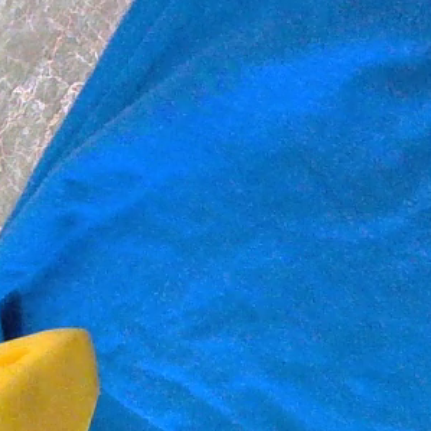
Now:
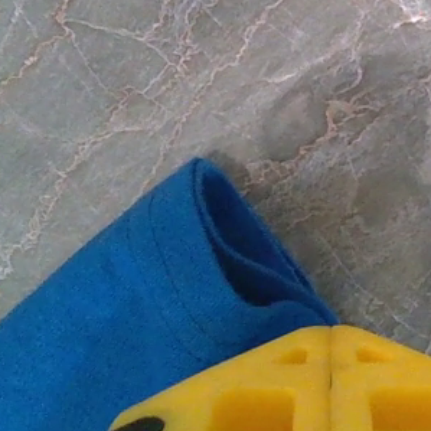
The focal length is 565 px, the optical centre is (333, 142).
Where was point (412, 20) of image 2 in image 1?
out of view
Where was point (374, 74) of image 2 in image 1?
out of view
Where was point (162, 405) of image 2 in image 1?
on the gripper
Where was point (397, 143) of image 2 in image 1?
out of view
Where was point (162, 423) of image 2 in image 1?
on the gripper
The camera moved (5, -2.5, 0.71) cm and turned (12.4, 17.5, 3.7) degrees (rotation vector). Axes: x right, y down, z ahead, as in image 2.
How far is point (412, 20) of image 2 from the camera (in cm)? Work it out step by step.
Match in image 1: out of view, so can't triangulate
Depth ≈ 12.9 cm
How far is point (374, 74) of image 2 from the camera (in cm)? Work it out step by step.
Match in image 1: out of view, so can't triangulate
Depth ≈ 13.0 cm
